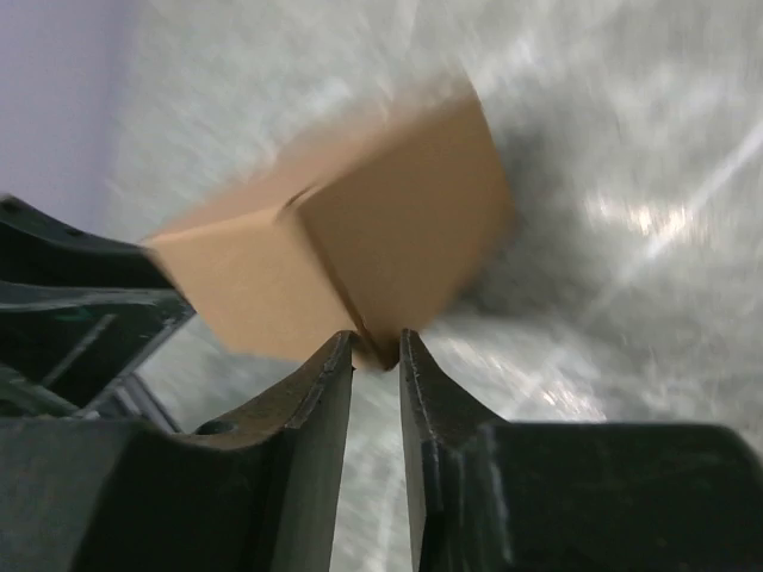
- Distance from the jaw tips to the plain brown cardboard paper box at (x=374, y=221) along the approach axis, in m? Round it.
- 0.02 meters.
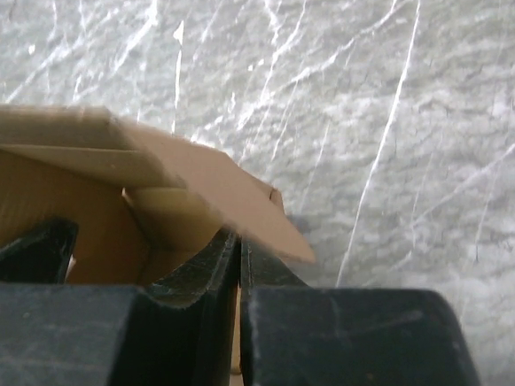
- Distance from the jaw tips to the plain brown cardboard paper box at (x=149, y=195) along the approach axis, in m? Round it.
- 0.05 meters.
